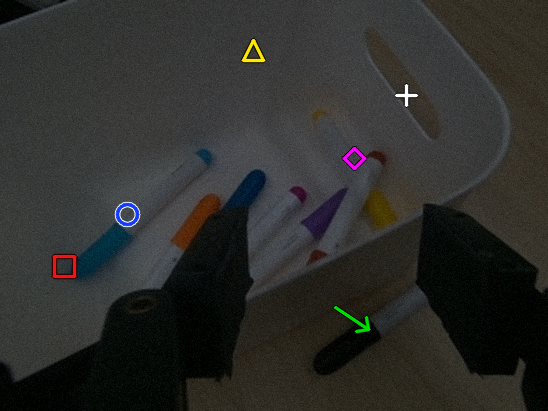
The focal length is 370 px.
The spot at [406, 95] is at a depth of 32.4cm.
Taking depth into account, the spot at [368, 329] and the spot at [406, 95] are 20.8cm apart.
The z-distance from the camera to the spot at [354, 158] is 28.8cm.
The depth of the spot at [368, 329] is 23.4cm.
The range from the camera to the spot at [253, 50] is 26.7cm.
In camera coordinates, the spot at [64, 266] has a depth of 27.6cm.
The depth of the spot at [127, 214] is 29.3cm.
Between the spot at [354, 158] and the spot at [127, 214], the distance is 18.1cm.
